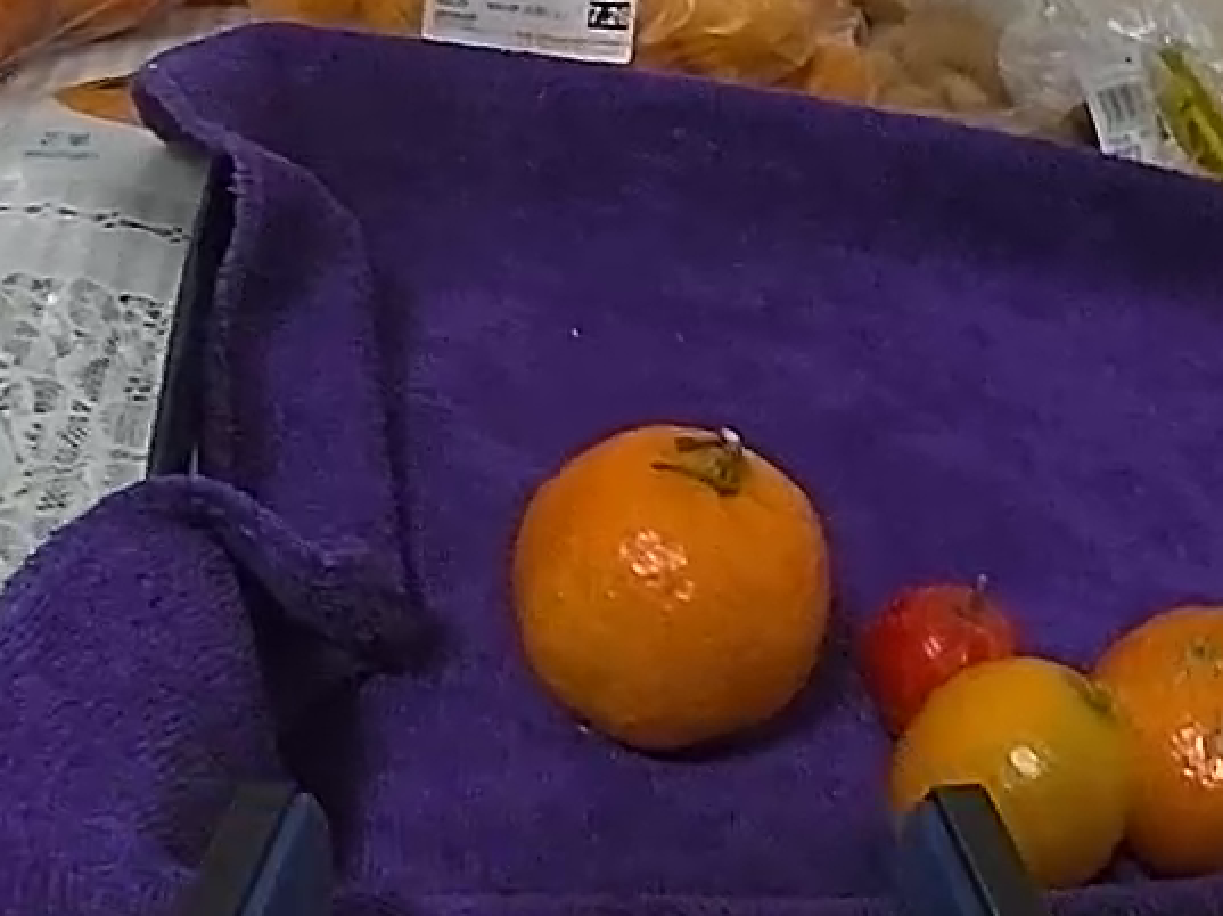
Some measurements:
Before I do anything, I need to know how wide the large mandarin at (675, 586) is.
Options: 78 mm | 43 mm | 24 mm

43 mm

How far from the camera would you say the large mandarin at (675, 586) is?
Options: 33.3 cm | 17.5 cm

17.5 cm

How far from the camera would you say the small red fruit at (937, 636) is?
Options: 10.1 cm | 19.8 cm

19.8 cm

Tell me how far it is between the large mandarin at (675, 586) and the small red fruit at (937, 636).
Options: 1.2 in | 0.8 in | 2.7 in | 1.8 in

1.8 in

